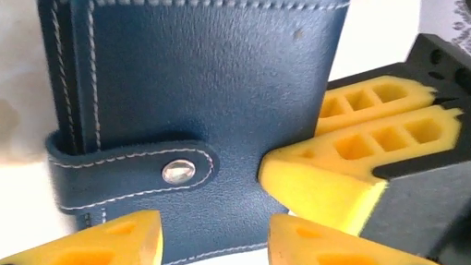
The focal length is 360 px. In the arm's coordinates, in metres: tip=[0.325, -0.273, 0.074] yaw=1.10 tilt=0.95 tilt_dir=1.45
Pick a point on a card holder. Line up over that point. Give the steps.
Card holder: at (200, 85)
Spot straight below the gripper: (152, 203)
Offset right in the picture ≈ 0.004 m
Offset up in the picture ≈ 0.037 m
Picture right, in the arm's axes = (cos(yaw), sin(yaw)) = (cos(1.10), sin(1.10)) = (0.454, 0.891)
Picture up, in the arm's axes = (-sin(yaw), cos(yaw)) = (-0.891, 0.454)
Move = offset right × picture right + offset up × picture up = 0.004 × (0.454, 0.891) + 0.037 × (-0.891, 0.454) = (-0.031, 0.020) m
Goal = tip + move = (0.325, -0.273) + (-0.031, 0.020) = (0.294, -0.253) m
Length of the move = √((-0.031)² + 0.020²) = 0.037 m
Lined up to begin with (within 0.02 m)? 0.037 ≥ 0.02, so no
